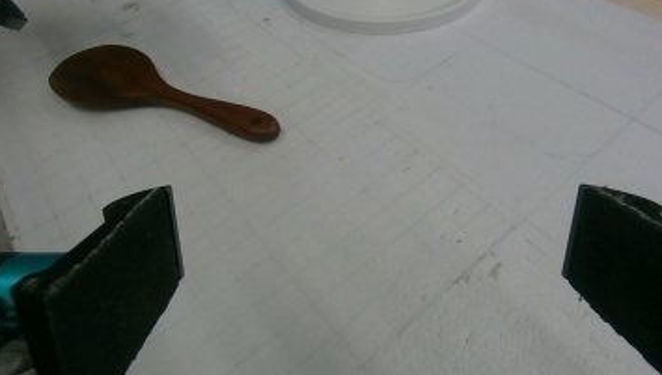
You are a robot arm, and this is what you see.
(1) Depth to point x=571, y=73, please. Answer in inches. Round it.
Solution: Measured from the camera, point x=571, y=73 is 12 inches away.
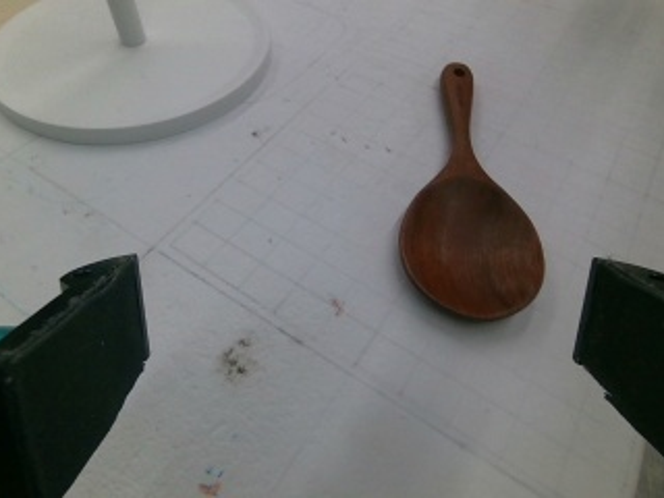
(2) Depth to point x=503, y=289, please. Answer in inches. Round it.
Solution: Measured from the camera, point x=503, y=289 is 9 inches away.
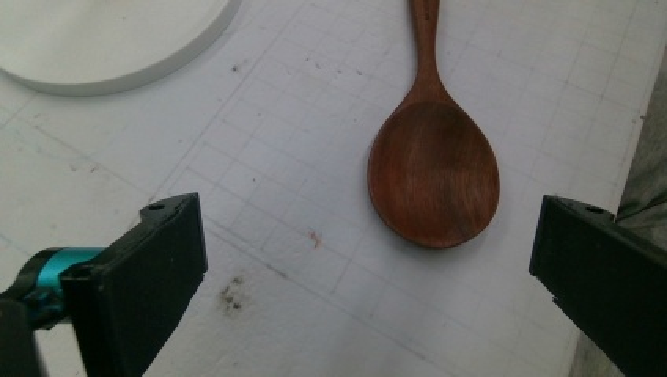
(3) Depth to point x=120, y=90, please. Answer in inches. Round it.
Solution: Measured from the camera, point x=120, y=90 is 9 inches away.
